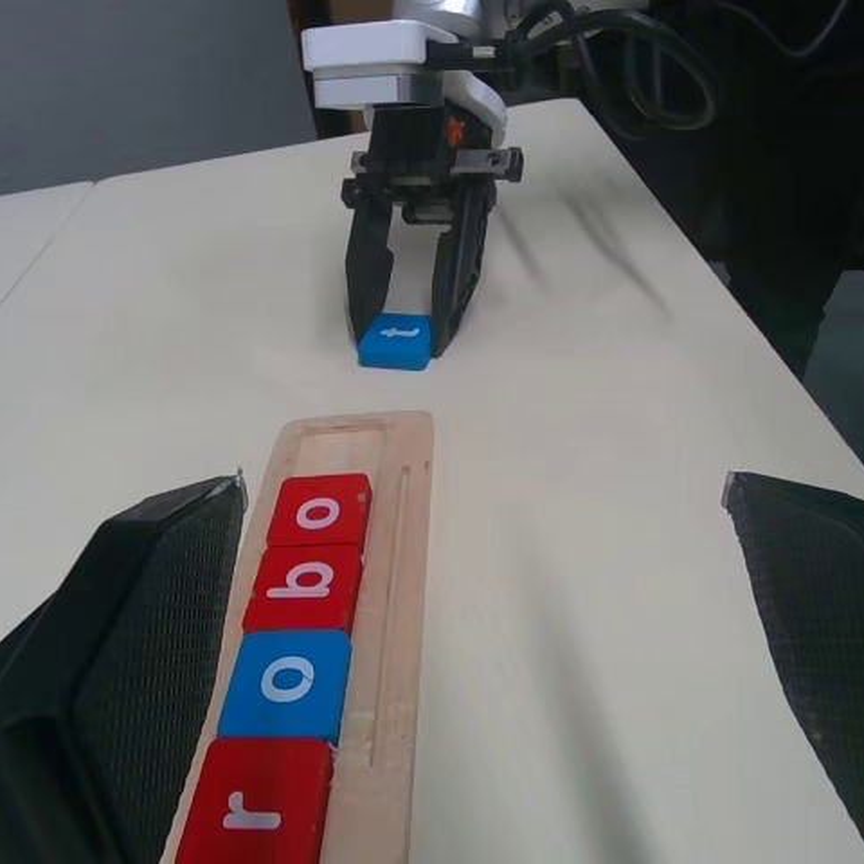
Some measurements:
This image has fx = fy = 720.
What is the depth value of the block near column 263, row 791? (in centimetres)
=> around 17.8 cm
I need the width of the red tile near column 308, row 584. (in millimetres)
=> around 34 mm
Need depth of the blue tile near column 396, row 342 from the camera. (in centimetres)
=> around 33.7 cm
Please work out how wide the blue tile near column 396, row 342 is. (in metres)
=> around 0.034 m
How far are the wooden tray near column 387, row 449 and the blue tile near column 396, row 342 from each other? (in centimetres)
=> around 6.9 cm
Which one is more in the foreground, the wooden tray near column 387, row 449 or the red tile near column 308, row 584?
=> the red tile
